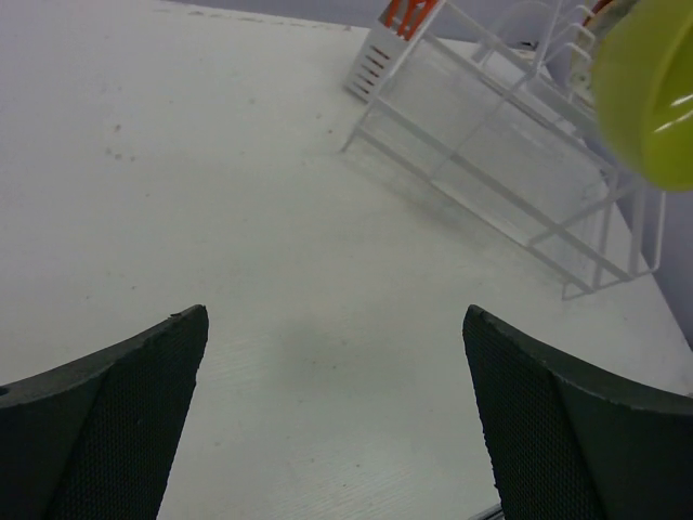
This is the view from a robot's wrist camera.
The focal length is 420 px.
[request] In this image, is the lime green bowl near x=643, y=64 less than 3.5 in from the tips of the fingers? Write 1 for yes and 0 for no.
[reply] 0
